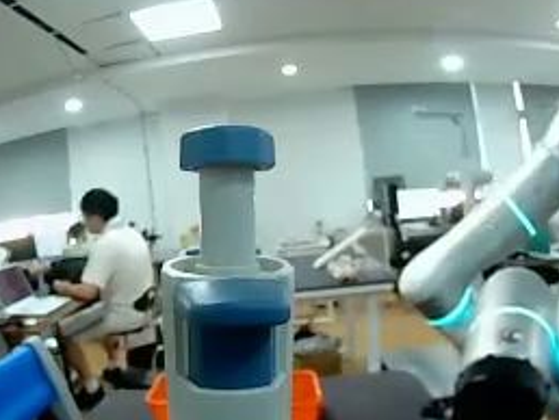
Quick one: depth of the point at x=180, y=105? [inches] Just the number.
219.8
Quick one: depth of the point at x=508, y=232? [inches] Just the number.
26.0
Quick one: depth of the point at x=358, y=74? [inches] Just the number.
201.8
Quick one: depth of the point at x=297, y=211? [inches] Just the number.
221.0
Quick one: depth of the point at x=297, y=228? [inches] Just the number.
220.7
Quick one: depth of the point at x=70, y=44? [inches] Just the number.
128.0
